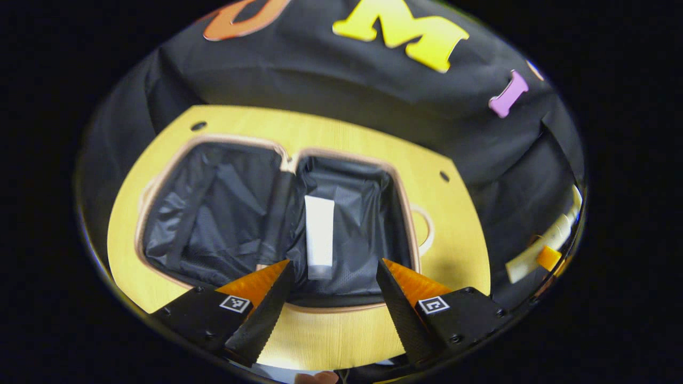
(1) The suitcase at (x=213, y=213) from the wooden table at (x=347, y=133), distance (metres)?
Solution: approximately 0.422 m
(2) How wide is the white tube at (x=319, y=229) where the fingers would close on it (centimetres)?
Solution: approximately 4.4 cm
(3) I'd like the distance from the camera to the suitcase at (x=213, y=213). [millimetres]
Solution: approximately 198 mm
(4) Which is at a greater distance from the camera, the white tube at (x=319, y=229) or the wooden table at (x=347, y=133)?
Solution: the wooden table
